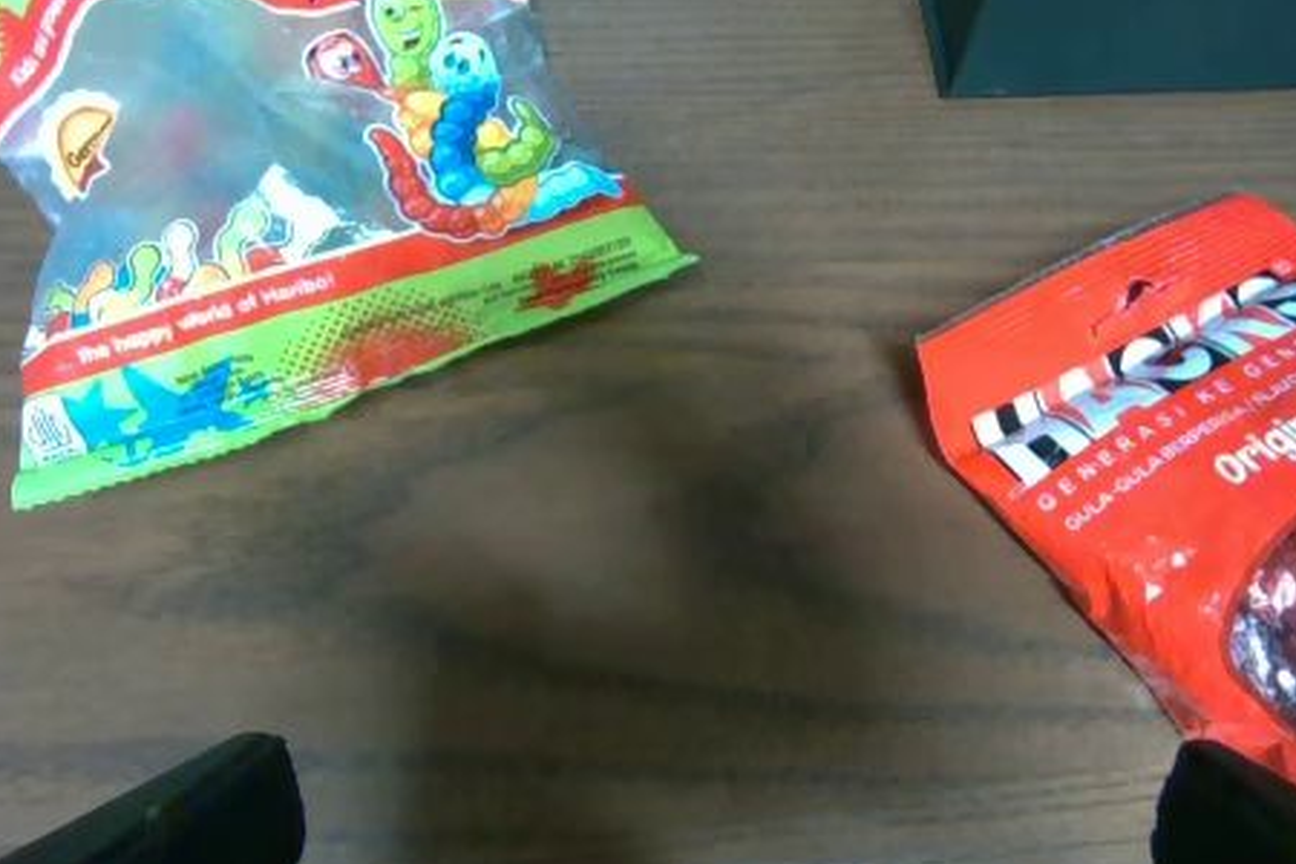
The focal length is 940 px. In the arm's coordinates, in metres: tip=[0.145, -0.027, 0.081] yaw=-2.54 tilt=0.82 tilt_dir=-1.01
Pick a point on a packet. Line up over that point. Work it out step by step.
Packet: pixel (1205, 427)
Where the gripper would land: (691, 796)
Offset right in the picture: about 0.100 m
Offset up in the picture: about 0.070 m
Picture right, in the arm's axes = (cos(yaw), sin(yaw)) = (cos(-2.54), sin(-2.54)) = (-0.824, -0.566)
Picture up, in the arm's axes = (-sin(yaw), cos(yaw)) = (0.566, -0.824)
Move = offset right * picture right + offset up * picture up = 0.100 * (-0.824, -0.566) + 0.070 * (0.566, -0.824) = (-0.043, -0.114) m
New position = tip + move = (0.145, -0.027) + (-0.043, -0.114) = (0.102, -0.141) m
Length of the move = sqrt((-0.043)^2 + (-0.114)^2) = 0.122 m
Already lined up (within 0.02 m)? 0.122 >= 0.02, so no
